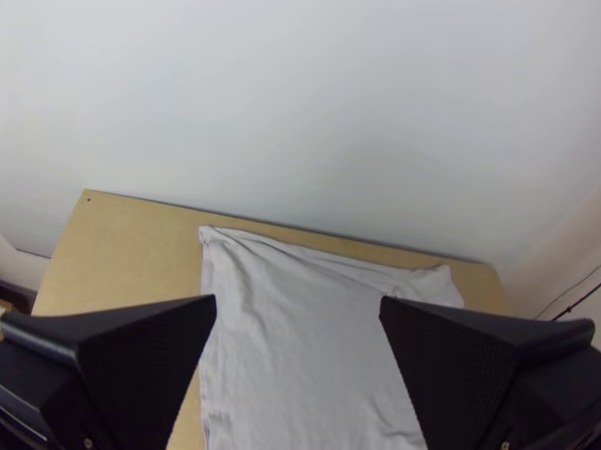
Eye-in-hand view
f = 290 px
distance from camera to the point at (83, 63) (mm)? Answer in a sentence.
In this image, the depth of the point at (83, 63) is roughly 293 millimetres.
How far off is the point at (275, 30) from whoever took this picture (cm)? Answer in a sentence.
The point at (275, 30) lies at roughly 32.3 centimetres from the camera.
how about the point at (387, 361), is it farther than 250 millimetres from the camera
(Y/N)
Y
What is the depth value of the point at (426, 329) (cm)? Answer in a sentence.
The camera sees the point at (426, 329) at a depth of 7.4 centimetres.
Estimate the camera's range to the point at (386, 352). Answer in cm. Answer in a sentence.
The range from the camera to the point at (386, 352) is 49.9 centimetres.
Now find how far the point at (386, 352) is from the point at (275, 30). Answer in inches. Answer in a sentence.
In the real scene, the point at (275, 30) and the point at (386, 352) are separated by 22.6 inches, point to point.
